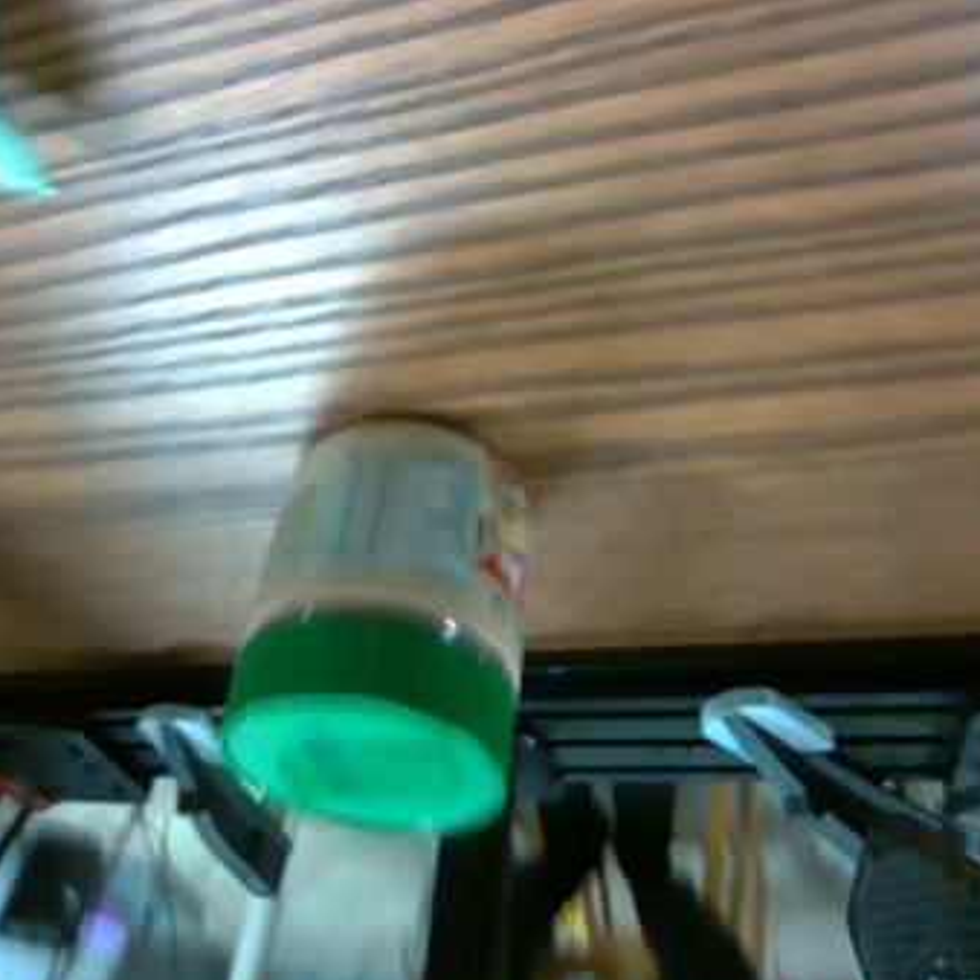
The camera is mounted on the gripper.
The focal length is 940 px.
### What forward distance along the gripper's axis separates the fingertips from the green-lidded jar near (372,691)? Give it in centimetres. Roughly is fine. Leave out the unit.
9

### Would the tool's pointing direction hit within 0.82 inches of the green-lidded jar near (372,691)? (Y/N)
N.

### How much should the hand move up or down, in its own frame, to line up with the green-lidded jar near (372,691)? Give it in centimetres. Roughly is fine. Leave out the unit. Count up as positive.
-4

